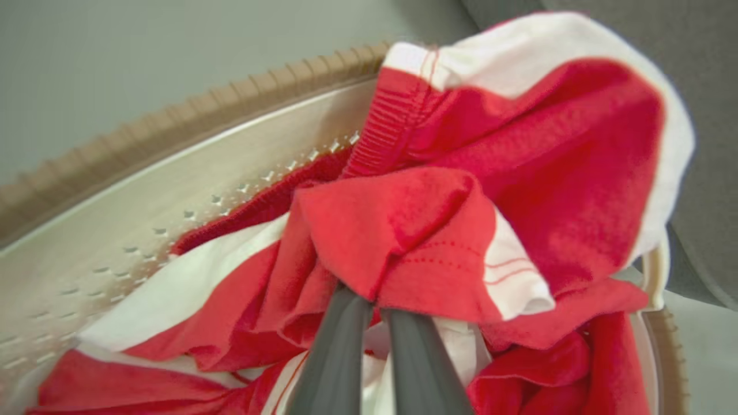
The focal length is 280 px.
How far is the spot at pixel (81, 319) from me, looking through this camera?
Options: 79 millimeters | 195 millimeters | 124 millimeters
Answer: 124 millimeters
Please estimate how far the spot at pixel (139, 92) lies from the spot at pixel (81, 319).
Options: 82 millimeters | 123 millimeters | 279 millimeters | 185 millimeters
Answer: 185 millimeters
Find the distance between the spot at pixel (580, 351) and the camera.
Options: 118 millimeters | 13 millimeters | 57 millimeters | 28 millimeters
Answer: 118 millimeters
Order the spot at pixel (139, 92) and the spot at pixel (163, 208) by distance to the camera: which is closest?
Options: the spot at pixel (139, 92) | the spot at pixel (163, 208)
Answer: the spot at pixel (163, 208)
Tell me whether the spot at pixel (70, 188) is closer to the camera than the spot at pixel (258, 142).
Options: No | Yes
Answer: Yes
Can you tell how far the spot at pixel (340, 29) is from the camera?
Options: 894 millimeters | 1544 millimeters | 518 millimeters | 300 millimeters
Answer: 300 millimeters
